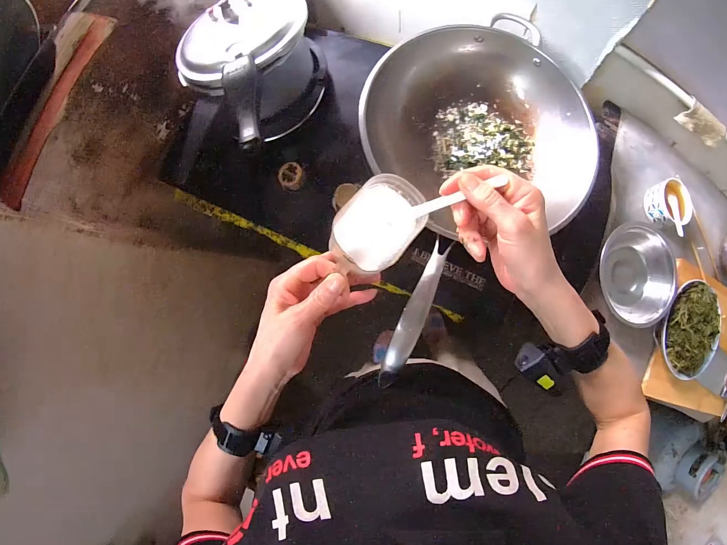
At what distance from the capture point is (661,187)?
41.6 centimetres

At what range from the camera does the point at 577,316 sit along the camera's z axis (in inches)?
9.94

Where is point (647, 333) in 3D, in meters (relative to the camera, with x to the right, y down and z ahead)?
(0.528, 0.113, 0.463)

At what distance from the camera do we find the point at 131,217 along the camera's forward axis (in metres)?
0.596

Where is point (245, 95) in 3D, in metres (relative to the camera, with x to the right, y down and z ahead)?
(-0.152, -0.225, 0.373)

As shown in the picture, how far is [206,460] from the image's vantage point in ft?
0.951

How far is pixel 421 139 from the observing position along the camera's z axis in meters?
0.496

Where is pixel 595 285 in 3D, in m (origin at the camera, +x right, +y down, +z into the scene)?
(0.403, 0.022, 0.493)

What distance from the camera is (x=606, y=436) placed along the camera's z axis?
24.7cm

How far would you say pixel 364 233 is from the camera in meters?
0.320

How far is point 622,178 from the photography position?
47.9 centimetres

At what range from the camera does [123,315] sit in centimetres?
63.7
